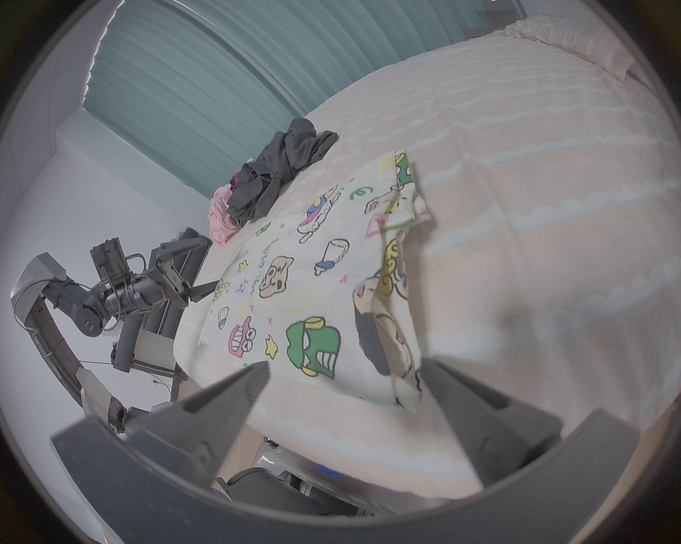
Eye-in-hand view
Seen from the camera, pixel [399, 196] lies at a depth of 13 cm.
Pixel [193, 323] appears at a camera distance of 41 cm.
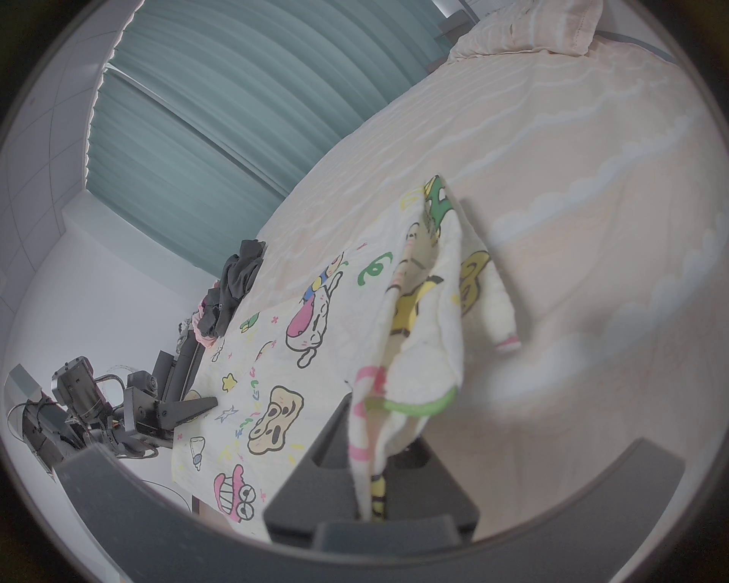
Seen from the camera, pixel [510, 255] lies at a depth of 8 cm.
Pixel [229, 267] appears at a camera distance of 53 cm.
